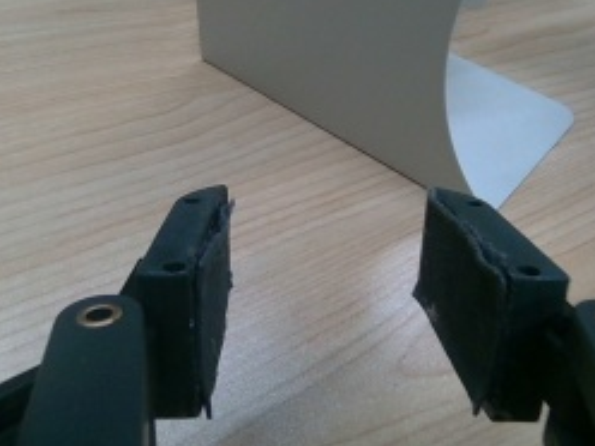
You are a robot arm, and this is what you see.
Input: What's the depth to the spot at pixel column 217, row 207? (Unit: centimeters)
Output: 9.3 cm
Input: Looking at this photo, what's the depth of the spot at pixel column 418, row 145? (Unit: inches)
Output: 6.8 in
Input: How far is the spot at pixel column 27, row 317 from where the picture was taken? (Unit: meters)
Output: 0.137 m
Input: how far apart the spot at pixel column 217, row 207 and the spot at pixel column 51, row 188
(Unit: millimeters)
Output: 101 mm
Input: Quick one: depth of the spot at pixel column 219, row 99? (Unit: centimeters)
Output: 20.6 cm
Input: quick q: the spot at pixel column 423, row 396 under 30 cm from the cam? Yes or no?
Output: yes
